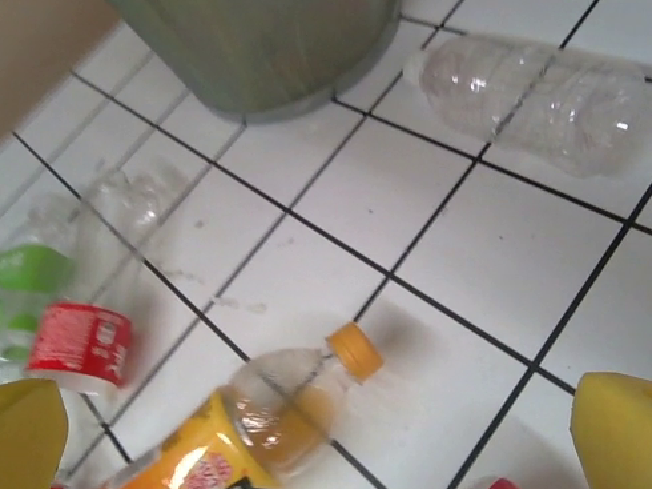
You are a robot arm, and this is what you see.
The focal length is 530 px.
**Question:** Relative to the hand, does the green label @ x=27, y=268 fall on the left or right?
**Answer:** left

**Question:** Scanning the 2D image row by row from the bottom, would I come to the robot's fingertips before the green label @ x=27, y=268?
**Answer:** yes

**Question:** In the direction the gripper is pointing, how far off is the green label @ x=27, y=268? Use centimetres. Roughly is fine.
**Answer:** 27 cm

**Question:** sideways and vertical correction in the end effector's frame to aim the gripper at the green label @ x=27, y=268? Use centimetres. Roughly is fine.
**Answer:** left 22 cm; down 15 cm

